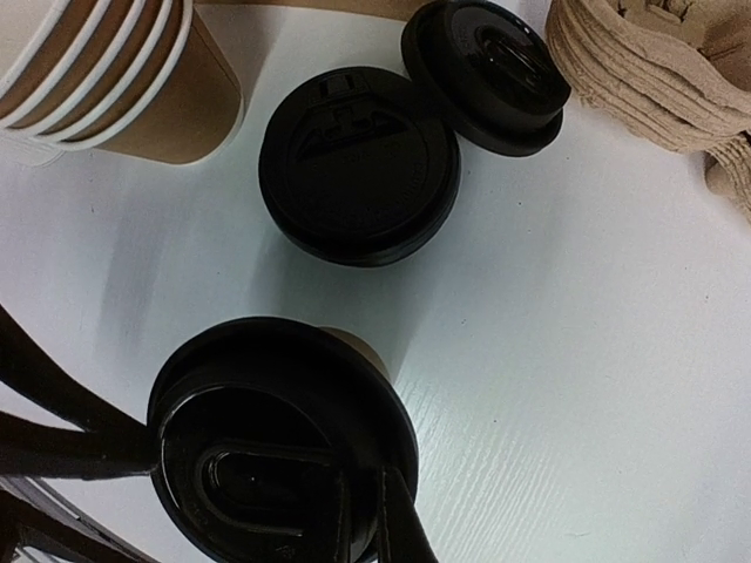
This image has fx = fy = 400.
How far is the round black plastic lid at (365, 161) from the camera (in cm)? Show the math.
Physical size: about 8.0 cm
Edge pixels: (282, 230), (429, 109)
Apparent size = sqrt((429 - 282)^2 + (230 - 109)^2) = 190 px
Distance from the camera = focal length * physical size / apparent size = 400 * 8.0 / 190 = 16.8 cm
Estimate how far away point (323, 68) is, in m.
0.202
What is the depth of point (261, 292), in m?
0.208
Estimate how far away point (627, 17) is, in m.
0.099
